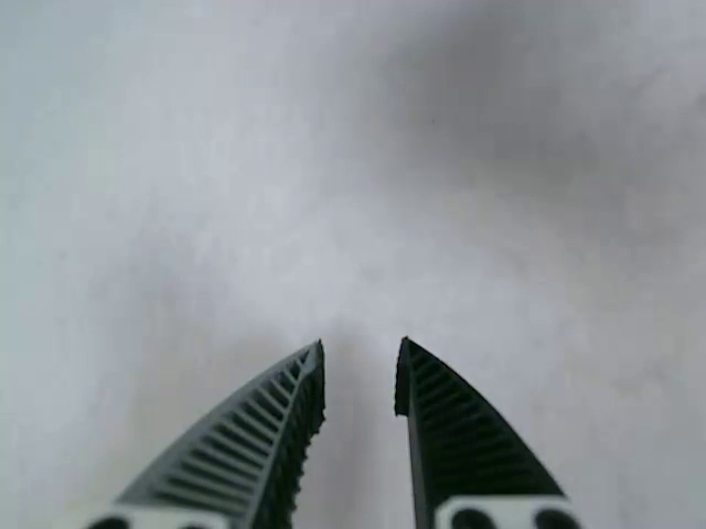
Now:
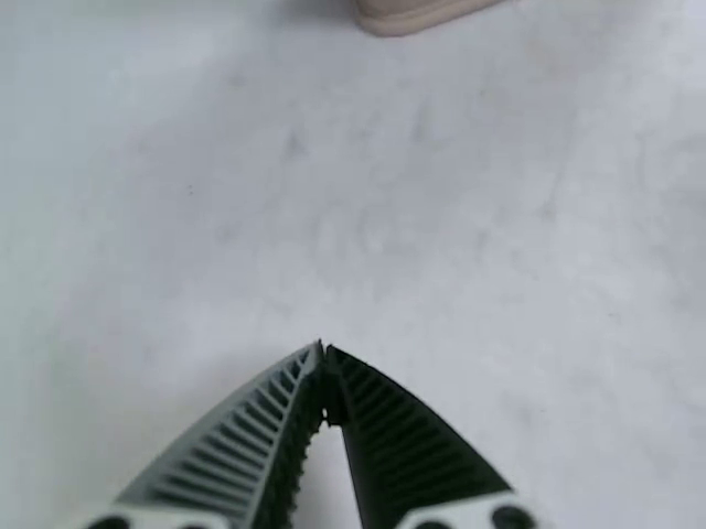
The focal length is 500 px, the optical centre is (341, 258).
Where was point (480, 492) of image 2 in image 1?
on the gripper
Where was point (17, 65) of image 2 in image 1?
out of view
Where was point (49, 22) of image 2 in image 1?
out of view
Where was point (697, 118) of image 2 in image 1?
out of view
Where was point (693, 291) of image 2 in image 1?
out of view
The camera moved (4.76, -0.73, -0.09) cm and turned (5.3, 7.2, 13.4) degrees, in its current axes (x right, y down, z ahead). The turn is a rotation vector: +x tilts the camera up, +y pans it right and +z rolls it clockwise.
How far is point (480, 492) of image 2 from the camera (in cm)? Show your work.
Same point in image 1: it moves with the camera, so can't triangulate
Depth ≈ 8.4 cm
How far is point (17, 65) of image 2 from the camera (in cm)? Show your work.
Same point in image 1: out of view, so can't triangulate
Depth ≈ 19.0 cm
